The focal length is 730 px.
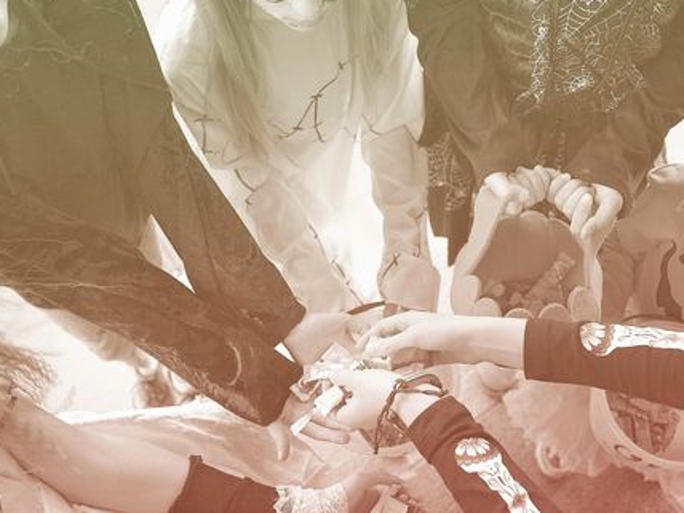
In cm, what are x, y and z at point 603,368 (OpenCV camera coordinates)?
(36, 16, 99)

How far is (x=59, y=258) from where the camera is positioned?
3.39ft

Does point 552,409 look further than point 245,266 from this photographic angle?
Yes

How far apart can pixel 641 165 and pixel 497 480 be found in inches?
24.0

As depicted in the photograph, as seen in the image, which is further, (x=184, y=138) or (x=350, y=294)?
(x=350, y=294)

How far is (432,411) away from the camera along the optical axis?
1048 millimetres

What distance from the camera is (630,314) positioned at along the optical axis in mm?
1309

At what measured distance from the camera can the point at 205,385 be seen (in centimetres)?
120

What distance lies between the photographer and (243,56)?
41.4 inches

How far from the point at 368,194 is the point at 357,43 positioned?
0.24 m

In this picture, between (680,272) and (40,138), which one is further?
(680,272)

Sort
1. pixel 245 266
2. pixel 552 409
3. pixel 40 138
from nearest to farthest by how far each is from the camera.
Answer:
pixel 40 138, pixel 245 266, pixel 552 409

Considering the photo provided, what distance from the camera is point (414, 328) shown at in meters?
1.19

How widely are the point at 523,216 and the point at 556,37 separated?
298 mm

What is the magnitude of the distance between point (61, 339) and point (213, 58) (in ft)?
1.48

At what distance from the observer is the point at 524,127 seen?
122 centimetres

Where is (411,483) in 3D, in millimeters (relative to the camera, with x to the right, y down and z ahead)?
(125, 408, 1296)

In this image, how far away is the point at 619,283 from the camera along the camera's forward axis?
1.30m

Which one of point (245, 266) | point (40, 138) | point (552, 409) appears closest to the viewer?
point (40, 138)

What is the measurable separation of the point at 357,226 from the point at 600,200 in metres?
0.43

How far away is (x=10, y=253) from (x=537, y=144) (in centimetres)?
83

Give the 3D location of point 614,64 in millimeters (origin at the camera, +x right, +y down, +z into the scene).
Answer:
(435, -306, 1154)

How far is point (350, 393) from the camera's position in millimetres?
1165
